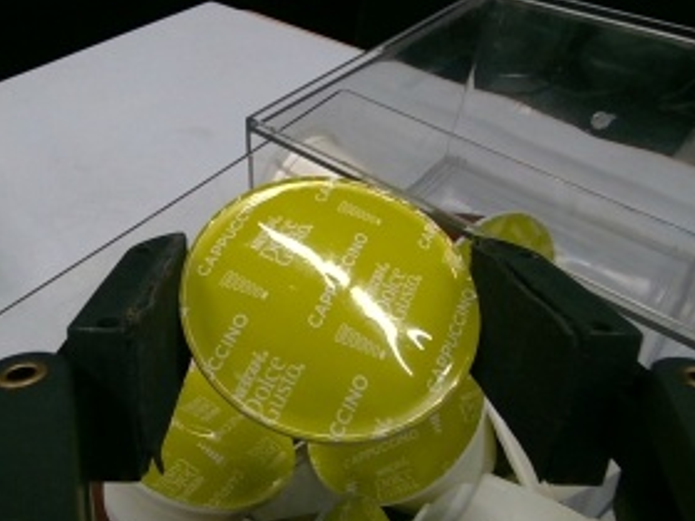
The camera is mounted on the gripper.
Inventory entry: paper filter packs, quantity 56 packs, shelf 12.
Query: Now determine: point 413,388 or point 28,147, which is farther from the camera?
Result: point 28,147
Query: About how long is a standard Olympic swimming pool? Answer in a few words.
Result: 50 metres
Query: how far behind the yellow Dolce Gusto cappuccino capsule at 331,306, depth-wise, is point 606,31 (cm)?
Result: roughly 18.9 centimeters
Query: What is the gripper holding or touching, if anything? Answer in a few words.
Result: a yellow-green cappuccino capsule
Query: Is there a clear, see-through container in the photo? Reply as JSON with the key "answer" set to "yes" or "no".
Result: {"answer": "yes"}
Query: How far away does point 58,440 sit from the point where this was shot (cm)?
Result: roughly 5.1 centimeters
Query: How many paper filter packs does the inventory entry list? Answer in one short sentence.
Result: The entry lists 56 packs of paper filters.
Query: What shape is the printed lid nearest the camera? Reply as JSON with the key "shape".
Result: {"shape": "round"}
